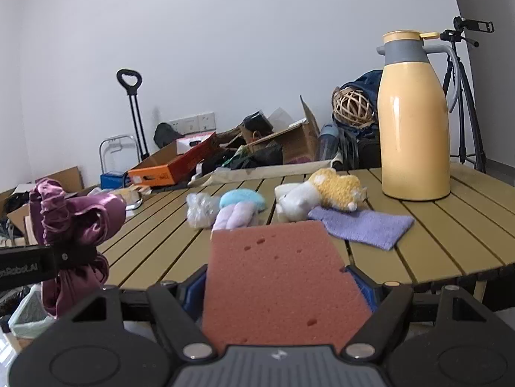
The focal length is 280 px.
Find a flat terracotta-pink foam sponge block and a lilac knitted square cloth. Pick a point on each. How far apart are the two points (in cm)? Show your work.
Flat terracotta-pink foam sponge block: pixel (280, 282), depth ≈ 11.2 cm
Lilac knitted square cloth: pixel (365, 228), depth ≈ 37.3 cm
Offset across the image ≈ 11.8 cm
Depth offset = 37.3 - 11.2 = 26.1 cm
Straight-line distance = sqrt(offset across the image^2 + depth offset^2) = sqrt(11.8^2 + 26.1^2) = 28.6 cm
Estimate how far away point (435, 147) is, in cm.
42.6
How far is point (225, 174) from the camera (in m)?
0.850
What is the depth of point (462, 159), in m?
1.026
